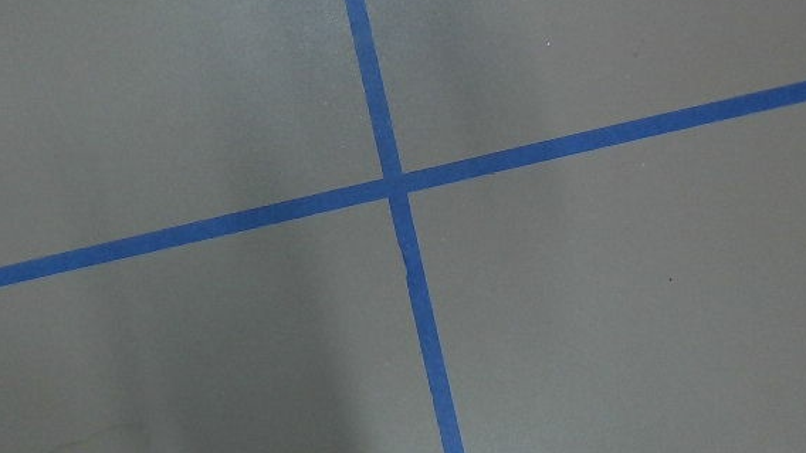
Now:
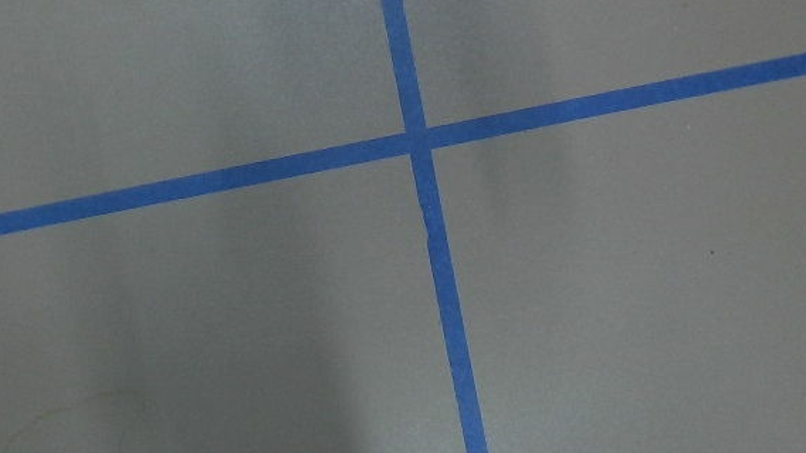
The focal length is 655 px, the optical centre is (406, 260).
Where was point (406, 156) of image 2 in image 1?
[384, 200]
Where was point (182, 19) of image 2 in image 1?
[178, 82]
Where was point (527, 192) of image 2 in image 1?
[496, 229]
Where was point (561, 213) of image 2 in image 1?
[528, 248]
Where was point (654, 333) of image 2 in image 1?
[620, 356]
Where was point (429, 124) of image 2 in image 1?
[405, 170]
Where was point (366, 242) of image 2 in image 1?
[350, 279]
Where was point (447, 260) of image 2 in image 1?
[425, 294]
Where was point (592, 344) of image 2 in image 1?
[562, 368]
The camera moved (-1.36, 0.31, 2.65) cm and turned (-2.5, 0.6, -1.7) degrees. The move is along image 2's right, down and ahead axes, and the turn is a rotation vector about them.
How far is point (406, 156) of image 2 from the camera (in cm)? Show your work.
Same point in image 1: (384, 200)
Lens distortion: small
Corrected for the turn = (384, 200) rotated by (2.5, -0.6, 1.7) degrees = (379, 170)
Shift in x = 379 − 406 = -27 px
Pixels from centre = 379 − 406 = -27 px
Depth = (focal length × move right − pixels from centre × move ahead) ÷ shift = (655 × (-1.36) − (-27) × 2.65) ÷ (-27) = (-890.8 − (-71.55)) ÷ (-27) = -819.25 ÷ (-27) = 30.3 cm
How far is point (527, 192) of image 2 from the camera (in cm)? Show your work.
Same point in image 1: (496, 229)
Lens distortion: small
Corrected for the turn = (496, 229) rotated by (2.5, -0.6, 1.7) degrees = (491, 203)
Shift in x = 491 − 527 = -36 px
Pixels from centre = 491 − 406 = 85 px
Depth = (focal length × move right − pixels from centre × move ahead) ÷ shift = (655 × (-1.36) − 85 × 2.65) ÷ (-36) = (-890.8 − 225.25) ÷ (-36) = -1116.05 ÷ (-36) = 31.0 cm
